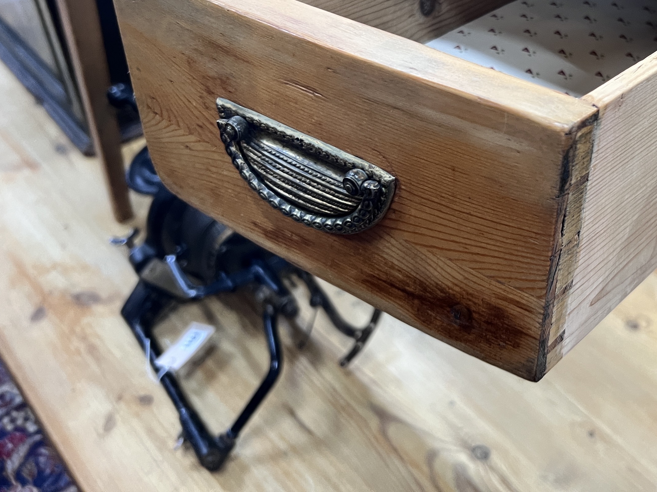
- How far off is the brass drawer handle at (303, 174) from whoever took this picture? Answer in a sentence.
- The brass drawer handle at (303, 174) has a depth from the camera of 68.8 centimeters.
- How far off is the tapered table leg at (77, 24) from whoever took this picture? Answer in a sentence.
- From the look of it, the tapered table leg at (77, 24) is 144.1 centimeters from the camera.
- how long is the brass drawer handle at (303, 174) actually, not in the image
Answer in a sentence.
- A ruler laid along the brass drawer handle at (303, 174) would read about 11.5 centimeters.
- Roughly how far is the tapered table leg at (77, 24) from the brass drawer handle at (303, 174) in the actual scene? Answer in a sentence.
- The real-world distance between the tapered table leg at (77, 24) and the brass drawer handle at (303, 174) is approximately 86.2 centimeters.
